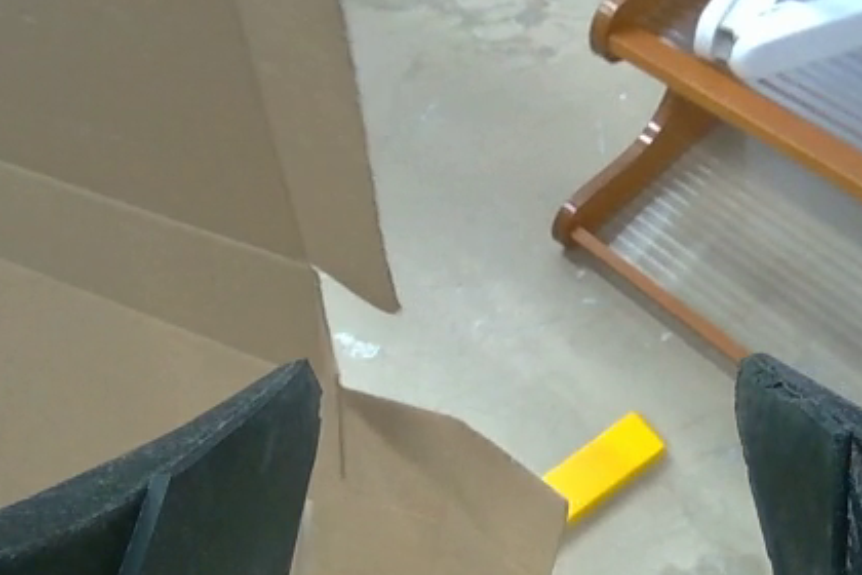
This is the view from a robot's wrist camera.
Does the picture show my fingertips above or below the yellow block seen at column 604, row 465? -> Above
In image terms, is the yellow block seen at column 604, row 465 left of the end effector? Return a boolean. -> False
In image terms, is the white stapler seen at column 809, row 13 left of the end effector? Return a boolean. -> False
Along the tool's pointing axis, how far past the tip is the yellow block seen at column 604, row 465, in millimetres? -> 123 millimetres
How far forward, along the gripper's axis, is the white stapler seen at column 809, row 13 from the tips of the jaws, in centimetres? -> 26.4 centimetres
